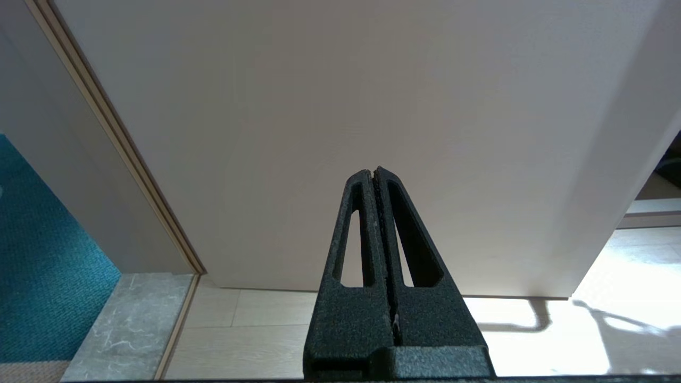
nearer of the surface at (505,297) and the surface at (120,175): surface at (120,175)
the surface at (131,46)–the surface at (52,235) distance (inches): 39.3
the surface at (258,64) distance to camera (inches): 21.4
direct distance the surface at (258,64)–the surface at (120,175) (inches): 17.4
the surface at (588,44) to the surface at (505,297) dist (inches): 24.9
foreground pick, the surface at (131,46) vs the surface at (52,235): surface at (131,46)
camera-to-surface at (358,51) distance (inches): 20.3
